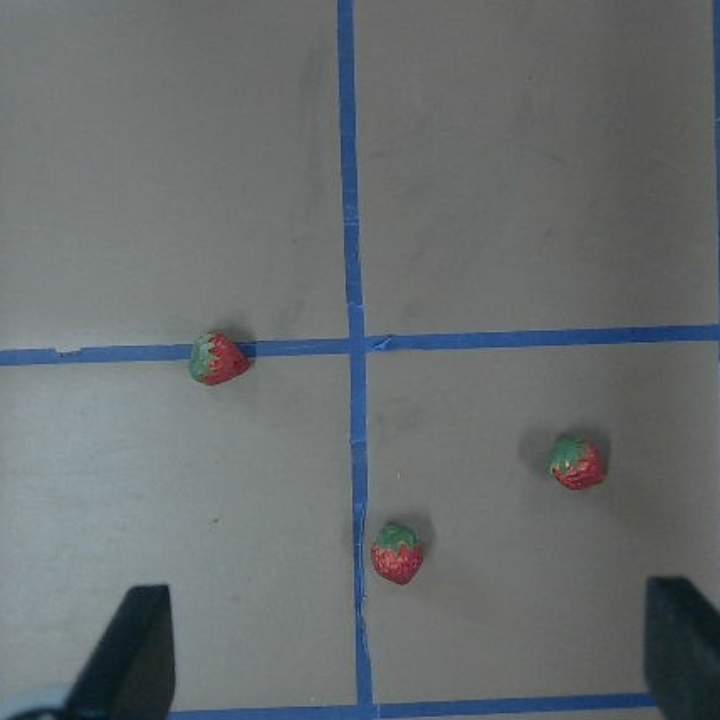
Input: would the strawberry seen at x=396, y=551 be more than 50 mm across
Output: Nope
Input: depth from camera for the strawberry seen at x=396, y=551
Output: About 475 mm
